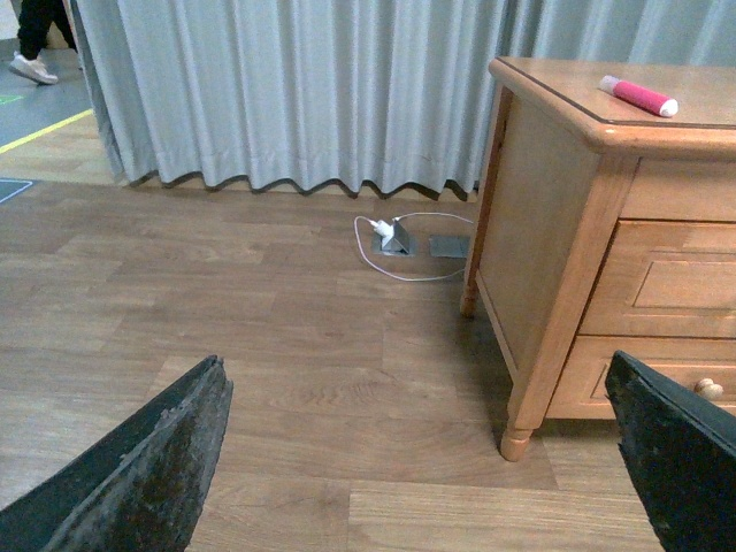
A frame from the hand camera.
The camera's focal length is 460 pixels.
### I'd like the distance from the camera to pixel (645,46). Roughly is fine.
1.3 metres.

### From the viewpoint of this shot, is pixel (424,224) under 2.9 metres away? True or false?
True.

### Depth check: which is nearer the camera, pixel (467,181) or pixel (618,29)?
Pixel (618,29).

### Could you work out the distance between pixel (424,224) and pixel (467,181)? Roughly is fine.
0.3 metres.

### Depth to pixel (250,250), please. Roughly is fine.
1.3 metres.

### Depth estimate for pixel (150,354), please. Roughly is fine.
0.9 metres.

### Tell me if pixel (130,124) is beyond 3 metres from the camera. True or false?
False.

